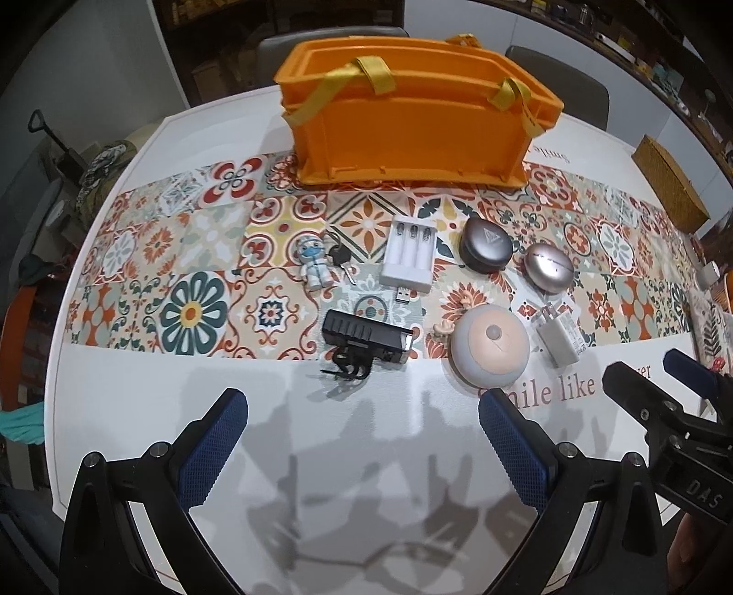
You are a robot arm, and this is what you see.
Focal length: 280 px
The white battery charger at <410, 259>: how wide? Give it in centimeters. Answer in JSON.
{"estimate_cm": 4.7}
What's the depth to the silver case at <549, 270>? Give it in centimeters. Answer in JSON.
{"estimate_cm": 23.5}
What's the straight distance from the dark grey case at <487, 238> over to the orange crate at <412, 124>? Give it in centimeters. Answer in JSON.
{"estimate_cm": 13.6}
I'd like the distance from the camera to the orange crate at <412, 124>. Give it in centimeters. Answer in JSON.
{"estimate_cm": 23.3}
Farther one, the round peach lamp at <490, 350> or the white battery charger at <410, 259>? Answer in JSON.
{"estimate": "white battery charger"}
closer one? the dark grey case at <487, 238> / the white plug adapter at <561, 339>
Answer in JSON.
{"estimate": "white plug adapter"}
